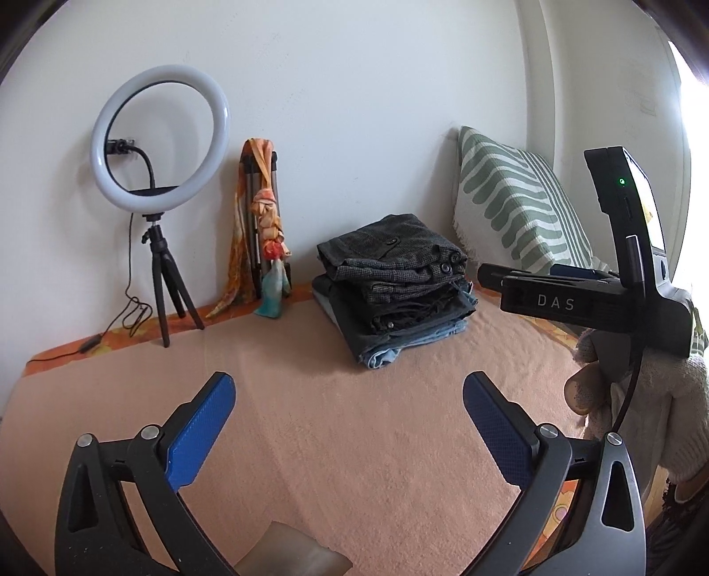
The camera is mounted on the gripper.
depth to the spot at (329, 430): 0.291 metres.
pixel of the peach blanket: (310, 421)
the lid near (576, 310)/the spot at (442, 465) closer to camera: No lid in view.
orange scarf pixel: (262, 230)
